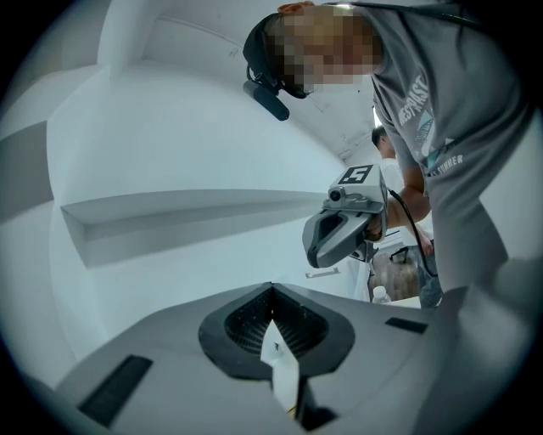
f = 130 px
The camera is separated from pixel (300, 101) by 166.2 centimeters.
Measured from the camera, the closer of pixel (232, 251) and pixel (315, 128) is pixel (232, 251).
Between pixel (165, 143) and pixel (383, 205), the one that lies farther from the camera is pixel (165, 143).
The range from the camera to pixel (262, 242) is 67.9 centimeters.
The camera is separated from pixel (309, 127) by 225.4 centimeters.
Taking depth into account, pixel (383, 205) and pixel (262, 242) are 58.9 centimeters apart.
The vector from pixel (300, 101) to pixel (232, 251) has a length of 246.1 centimeters.
